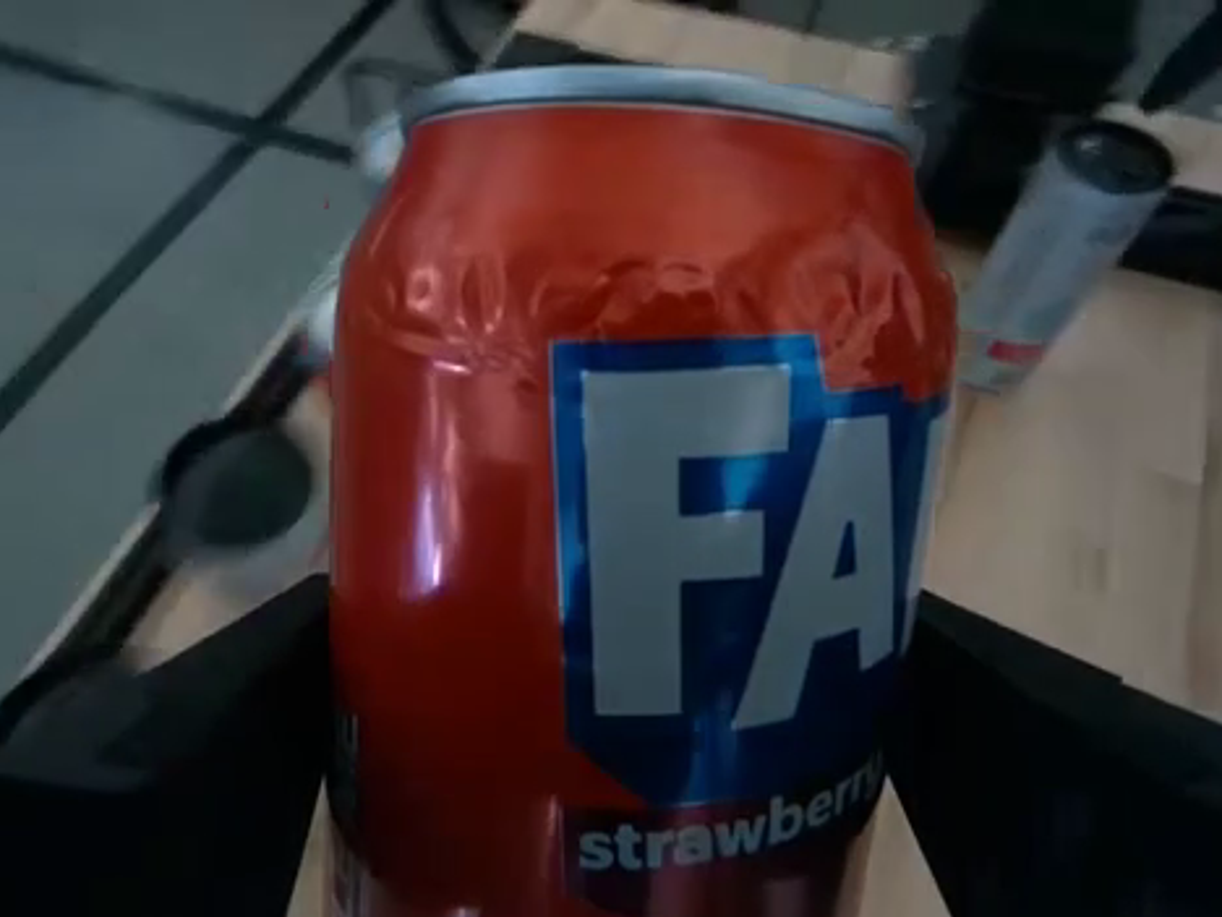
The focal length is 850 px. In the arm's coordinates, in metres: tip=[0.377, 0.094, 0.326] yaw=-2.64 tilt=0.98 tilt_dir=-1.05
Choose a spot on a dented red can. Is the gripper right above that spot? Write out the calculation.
Dented red can: at (633, 497)
Spot straight below the gripper: (621, 626)
Error right in the image ~ -0.002 m
Error up in the image ~ -0.010 m, ignoring height (the point only appears above the landing spot because of the viewpoint)
Image right, in the arm's axes = (cos(yaw), sin(yaw)) = (cos(-2.64), sin(-2.64)) = (-0.877, -0.481)
Image up, in the arm's axes = (-sin(yaw), cos(yaw)) = (0.481, -0.877)
Move = error right * image right + error up * image up = -0.002 * (-0.877, -0.481) + (-0.010) * (0.481, -0.877) = (-0.003, 0.010) m
Goal = tip + move = (0.377, 0.094) + (-0.003, 0.010) = (0.374, 0.104) m
Distance to move = sqrt((-0.003)**2 + 0.010**2) = 0.010 m
Lined up (within 0.02 m)? 0.010 < 0.02, so yes
